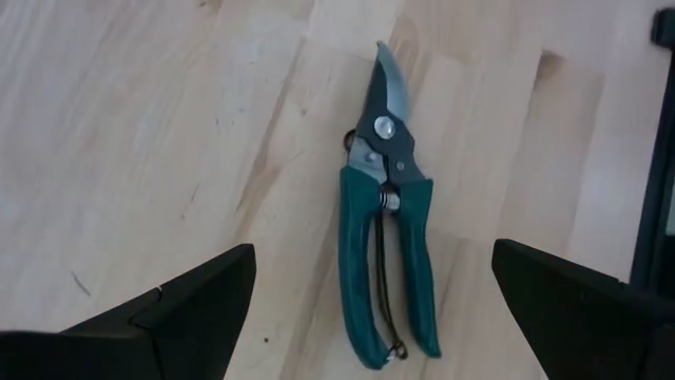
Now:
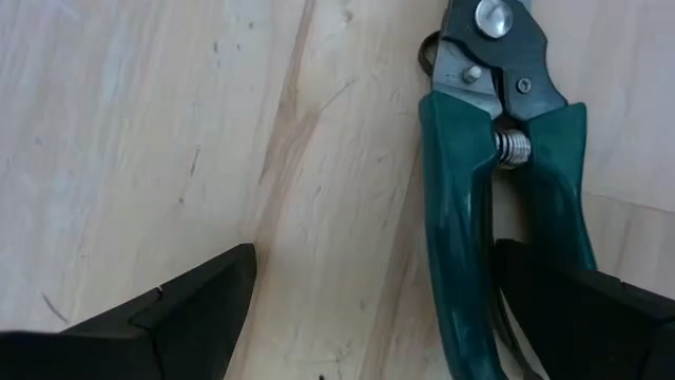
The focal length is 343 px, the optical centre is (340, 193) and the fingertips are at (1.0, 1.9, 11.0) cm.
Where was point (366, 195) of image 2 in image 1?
[304, 223]
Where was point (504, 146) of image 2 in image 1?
[384, 200]
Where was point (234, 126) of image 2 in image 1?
[224, 172]
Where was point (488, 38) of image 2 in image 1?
[381, 139]
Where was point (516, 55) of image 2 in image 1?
[396, 149]
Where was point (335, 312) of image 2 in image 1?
[278, 297]
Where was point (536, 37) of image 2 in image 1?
[408, 140]
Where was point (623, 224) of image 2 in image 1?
[454, 250]
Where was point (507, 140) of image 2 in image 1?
[386, 197]
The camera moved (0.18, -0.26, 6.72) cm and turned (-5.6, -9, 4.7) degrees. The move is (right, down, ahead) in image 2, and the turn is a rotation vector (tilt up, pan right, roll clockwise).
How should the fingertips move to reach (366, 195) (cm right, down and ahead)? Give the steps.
In image 1: (304, 223)
Lens distortion: small
Corrected for the turn = (304, 223) rotated by (5.6, 9, -4.7) degrees = (359, 190)
Disparity in x = 359 - 366 = -7 px, too small to triangulate
Estimated depth ≈ 11.0 cm
Right of the camera = (x - centre x) * depth / focal length = (366 - 340) * 11.0 / 343 = 0.8 cm
Down from the camera = (y - centre y) * depth / focal length = (195 - 193) * 11.0 / 343 = 0.1 cm
From the fingertips = (right, down, depth) - fingertips = (0.8, 0.1, 11.0) - (1.0, 1.9, 11.0) = (-0.2, -1.8, 0.0) cm
If I closed now, would that point be between the fingertips? maybe
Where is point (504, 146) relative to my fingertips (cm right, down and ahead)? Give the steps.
In image 1: (384, 200)
Lens distortion: small
Corrected for the turn = (384, 200) rotated by (5.6, 9, -4.7) degrees = (440, 160)
Disparity in x = 440 - 504 = -64 px
Pixels from centre = 440 - 340 = 100 px
Depth = (focal length * move right - pixels from centre * move ahead) / disparity = (343 * 0.18 - 100 * 6.72) / (-64) = (61.74 - 672) / (-64) = -610.26 / (-64) = 9.5 cm
Right of the camera = (x - centre x) * depth / focal length = (504 - 340) * 9.5 / 343 = 4.5 cm
Down from the camera = (y - centre y) * depth / focal length = (146 - 193) * 9.5 / 343 = -1.3 cm
From the fingertips = (right, down, depth) - fingertips = (4.5, -1.3, 9.5) - (1.0, 1.9, 11.0) = (3.5, -3.2, -1.5) cm
If I closed now, would that point be between the fingertips? no
